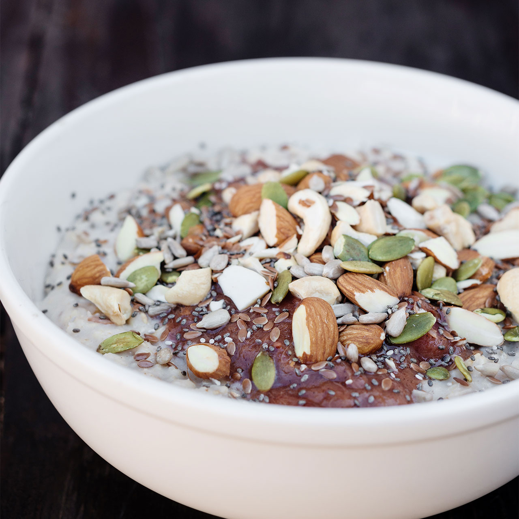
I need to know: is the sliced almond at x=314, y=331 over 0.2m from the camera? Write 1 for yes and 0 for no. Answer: 1
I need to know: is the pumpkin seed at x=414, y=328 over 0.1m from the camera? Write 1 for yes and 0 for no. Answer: 1
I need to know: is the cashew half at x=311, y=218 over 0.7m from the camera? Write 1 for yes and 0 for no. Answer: 0
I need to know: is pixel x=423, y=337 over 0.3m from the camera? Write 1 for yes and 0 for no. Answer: 0
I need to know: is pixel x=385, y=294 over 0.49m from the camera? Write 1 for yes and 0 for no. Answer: 0
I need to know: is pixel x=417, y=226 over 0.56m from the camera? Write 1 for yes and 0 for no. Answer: 0
